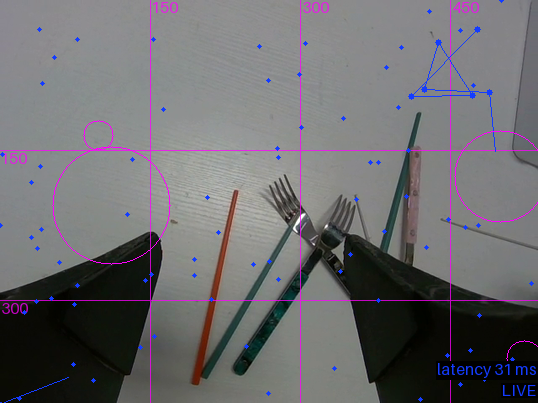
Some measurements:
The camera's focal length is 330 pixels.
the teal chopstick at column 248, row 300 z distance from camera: 32.6 centimeters
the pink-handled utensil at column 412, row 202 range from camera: 37.3 centimeters
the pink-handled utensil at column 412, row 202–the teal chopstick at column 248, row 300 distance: 21.4 centimeters
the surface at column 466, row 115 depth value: 42.4 centimeters
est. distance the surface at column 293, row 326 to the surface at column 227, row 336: 6.8 centimeters
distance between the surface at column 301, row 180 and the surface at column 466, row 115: 24.7 centimeters
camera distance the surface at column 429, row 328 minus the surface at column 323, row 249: -26.9 centimeters
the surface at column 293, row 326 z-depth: 33.4 centimeters
